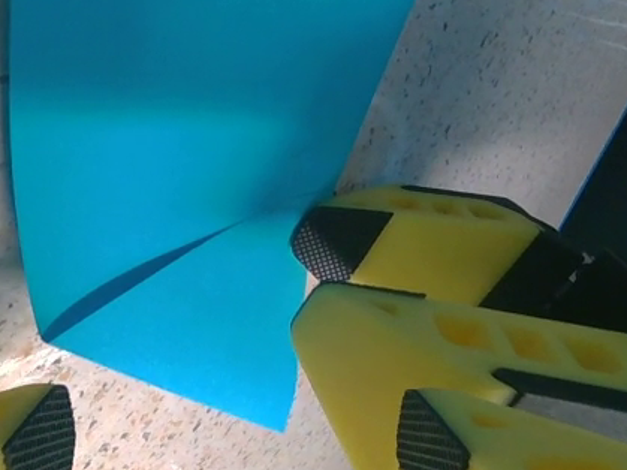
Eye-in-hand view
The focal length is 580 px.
In the eye-in-hand camera, how far vertically is the blue paper at (198, 65) from the gripper's approach line in centimetres? Leave out the unit. Positive means up. +4.7
By how much should the gripper move forward to bring its tips level with the blue paper at (198, 65) in centimetres? Leave out the unit. 3.3
If I wanted my jaws lined up with the blue paper at (198, 65), how far would I slide sideways in centimetres? Leave out the unit. Use signs: + is right. -0.7
